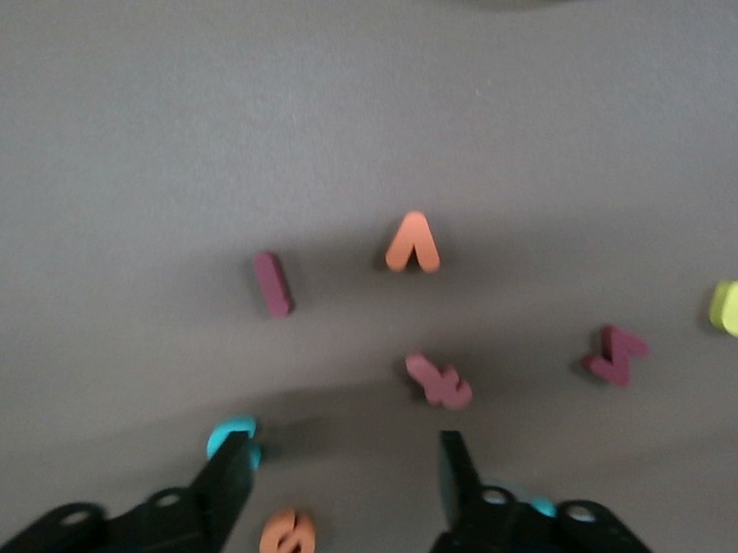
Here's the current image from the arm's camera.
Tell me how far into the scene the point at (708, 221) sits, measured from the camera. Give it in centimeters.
20.8 cm or so.
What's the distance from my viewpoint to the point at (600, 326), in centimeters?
The camera is 21.1 cm from the point at (600, 326).
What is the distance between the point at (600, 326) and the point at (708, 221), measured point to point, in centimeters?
I get 7.0 cm.
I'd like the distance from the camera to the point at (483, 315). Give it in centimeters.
I'd say 20.6 cm.
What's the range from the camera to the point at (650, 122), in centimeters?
The camera is 19.8 cm from the point at (650, 122).
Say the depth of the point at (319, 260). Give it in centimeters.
19.5 cm.
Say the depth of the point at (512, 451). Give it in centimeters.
About 21.8 cm.
